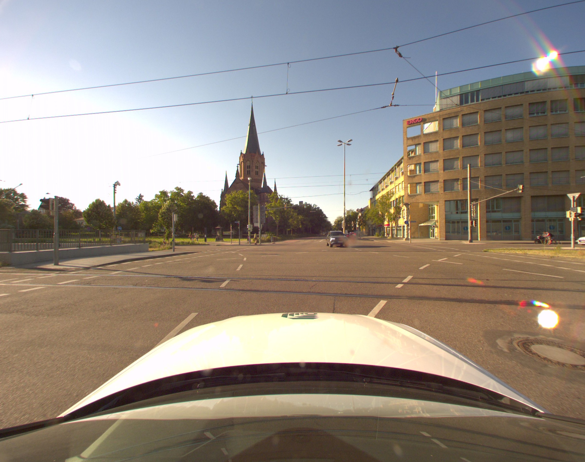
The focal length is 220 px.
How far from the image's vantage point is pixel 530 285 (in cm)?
598

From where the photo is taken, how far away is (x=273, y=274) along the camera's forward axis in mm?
7940

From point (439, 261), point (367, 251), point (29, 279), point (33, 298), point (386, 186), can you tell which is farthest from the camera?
point (386, 186)

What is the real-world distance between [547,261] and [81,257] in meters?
25.1

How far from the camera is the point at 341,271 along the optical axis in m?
8.24

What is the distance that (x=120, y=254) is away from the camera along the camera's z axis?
1556cm

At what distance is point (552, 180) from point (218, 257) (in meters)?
48.1

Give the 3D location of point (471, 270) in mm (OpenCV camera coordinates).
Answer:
(6365, 1475, 7946)

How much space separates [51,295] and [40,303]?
2.91ft

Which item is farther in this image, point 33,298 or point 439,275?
point 439,275

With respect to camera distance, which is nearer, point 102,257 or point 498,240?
point 102,257

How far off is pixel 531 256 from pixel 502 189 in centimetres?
2989

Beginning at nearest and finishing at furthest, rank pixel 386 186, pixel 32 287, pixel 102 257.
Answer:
pixel 32 287 < pixel 102 257 < pixel 386 186

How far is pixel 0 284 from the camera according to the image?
700cm

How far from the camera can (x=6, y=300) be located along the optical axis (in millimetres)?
5349

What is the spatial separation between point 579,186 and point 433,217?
20092 mm

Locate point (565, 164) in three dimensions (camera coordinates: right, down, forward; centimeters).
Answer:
(3967, -955, 3233)

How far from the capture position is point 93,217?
38032 millimetres

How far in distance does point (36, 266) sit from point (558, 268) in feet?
73.8

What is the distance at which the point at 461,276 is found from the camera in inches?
279

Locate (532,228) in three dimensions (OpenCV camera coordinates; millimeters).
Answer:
(35817, -165, 33158)

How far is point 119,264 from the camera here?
1104 cm

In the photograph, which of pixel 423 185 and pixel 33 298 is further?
pixel 423 185
